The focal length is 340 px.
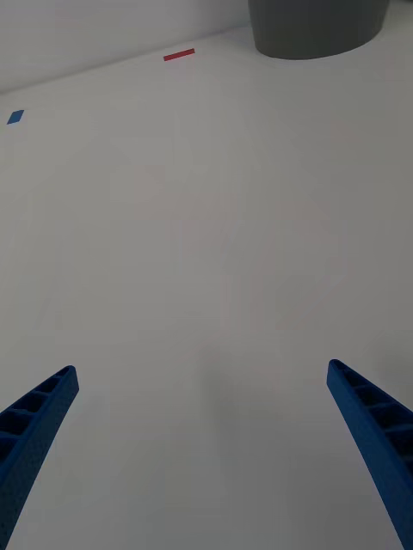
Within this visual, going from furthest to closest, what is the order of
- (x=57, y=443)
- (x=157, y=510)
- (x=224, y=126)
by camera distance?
(x=224, y=126)
(x=57, y=443)
(x=157, y=510)

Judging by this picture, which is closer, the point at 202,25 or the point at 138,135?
the point at 138,135

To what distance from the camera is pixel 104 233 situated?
275mm

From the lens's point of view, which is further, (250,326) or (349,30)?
(349,30)

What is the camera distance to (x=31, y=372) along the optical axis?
0.207m

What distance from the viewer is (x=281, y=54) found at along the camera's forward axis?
0.407 m

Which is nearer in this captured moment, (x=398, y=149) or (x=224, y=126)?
(x=398, y=149)

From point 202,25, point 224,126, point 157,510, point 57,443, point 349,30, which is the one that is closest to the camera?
point 157,510

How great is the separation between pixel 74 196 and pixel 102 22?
1.091 ft

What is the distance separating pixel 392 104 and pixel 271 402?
0.294 meters

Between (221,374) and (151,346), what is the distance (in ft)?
0.153

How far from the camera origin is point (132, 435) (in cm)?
17.2

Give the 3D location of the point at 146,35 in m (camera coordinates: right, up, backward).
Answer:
(-0.087, 0.359, -0.498)

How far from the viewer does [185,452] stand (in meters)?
0.162

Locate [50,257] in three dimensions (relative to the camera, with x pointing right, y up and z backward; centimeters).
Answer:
(-12.4, 1.6, -26.9)

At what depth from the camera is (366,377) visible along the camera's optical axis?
0.546ft

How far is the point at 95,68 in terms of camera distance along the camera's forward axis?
52.1 cm

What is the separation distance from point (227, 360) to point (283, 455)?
5.4 cm

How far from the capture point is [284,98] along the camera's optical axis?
1.152ft

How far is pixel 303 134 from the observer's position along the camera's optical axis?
0.998 ft

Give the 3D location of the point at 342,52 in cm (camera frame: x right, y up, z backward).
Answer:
(15.9, 26.0, -38.7)

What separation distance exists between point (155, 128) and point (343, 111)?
191 millimetres

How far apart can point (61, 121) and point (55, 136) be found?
0.114ft
